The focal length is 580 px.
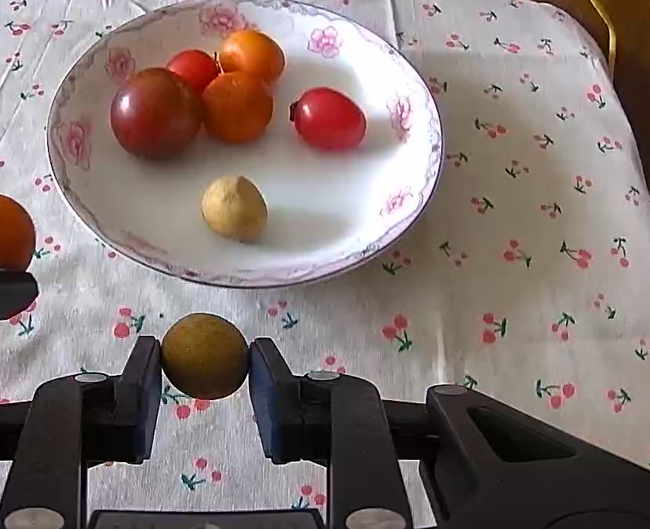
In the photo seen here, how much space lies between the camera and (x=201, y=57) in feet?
0.893

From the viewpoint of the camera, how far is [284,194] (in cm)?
26.7

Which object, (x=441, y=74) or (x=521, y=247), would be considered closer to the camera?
(x=521, y=247)

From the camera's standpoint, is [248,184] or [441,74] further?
[441,74]

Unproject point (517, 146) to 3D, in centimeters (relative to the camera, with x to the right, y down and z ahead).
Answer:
(11.0, -6.3, 31.2)

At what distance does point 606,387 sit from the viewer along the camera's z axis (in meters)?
0.242

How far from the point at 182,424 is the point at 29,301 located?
3.19 inches

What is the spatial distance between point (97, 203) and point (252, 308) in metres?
0.079

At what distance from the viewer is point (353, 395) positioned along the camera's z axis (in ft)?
0.322

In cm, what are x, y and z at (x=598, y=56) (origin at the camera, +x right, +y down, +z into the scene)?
(19.4, -13.4, 35.2)

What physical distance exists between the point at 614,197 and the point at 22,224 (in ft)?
0.961

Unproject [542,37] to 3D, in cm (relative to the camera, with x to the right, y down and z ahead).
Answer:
(15.3, -14.6, 35.6)

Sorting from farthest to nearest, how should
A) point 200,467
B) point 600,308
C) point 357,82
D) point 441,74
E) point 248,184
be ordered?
point 441,74 > point 357,82 > point 600,308 > point 248,184 > point 200,467

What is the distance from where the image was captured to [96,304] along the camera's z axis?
0.233m

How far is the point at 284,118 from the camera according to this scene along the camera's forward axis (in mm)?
289

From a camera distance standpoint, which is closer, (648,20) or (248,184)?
(248,184)

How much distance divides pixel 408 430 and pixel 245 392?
0.141 meters

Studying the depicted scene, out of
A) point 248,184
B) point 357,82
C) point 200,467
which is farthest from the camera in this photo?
point 357,82

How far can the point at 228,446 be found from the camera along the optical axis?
213 mm

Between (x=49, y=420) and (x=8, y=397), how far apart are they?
156mm

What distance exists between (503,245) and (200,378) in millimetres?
186

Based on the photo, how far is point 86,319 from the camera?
0.229m

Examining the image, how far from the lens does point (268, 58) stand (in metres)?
0.280
